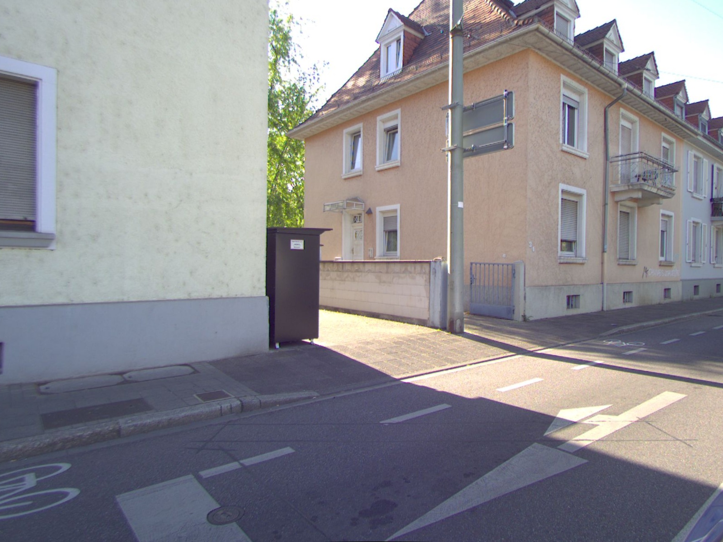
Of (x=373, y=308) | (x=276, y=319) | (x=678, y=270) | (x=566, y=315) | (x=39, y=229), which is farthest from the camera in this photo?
(x=678, y=270)

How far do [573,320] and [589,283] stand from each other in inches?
109

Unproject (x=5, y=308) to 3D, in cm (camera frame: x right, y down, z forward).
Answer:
(-405, 41, 528)

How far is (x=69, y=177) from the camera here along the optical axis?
5.65 metres

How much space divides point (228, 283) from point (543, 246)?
9.05m

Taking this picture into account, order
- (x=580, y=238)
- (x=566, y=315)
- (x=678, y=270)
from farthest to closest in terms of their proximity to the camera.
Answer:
(x=678, y=270) → (x=580, y=238) → (x=566, y=315)

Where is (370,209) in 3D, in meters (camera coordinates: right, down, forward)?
(0.34, -2.26, 17.11)

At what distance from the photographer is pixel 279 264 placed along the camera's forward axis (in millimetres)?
7446

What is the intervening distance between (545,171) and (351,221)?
8.39 meters

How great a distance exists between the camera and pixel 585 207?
14.0 m

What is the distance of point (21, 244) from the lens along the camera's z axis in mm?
5325

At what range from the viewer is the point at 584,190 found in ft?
45.8

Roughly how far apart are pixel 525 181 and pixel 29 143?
10656mm

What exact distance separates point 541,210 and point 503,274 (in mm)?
2031

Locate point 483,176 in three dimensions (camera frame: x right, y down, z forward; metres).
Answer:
(3.61, -2.69, 13.06)

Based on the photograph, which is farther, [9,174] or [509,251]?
[509,251]

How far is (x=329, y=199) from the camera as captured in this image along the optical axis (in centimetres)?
1946

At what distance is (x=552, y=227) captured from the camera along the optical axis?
501 inches

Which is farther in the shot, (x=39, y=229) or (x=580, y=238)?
(x=580, y=238)

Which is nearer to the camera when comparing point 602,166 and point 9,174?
point 9,174

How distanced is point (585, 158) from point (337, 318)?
9.25 m

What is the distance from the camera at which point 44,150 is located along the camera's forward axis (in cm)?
549

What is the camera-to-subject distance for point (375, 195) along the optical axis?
17.0m
